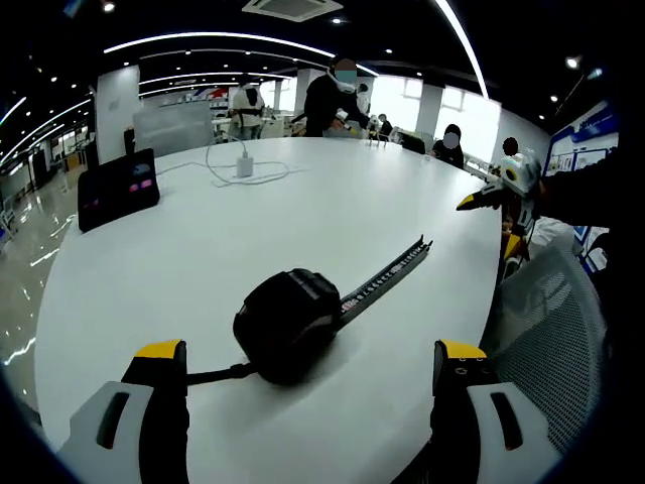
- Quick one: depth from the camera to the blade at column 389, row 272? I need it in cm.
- 27.0 cm
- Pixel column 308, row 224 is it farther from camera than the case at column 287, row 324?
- yes
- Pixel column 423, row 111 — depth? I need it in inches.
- 163.5 in
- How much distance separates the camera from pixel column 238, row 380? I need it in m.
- 0.146 m
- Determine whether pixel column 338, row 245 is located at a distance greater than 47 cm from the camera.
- no
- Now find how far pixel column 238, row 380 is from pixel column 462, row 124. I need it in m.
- 5.765 m
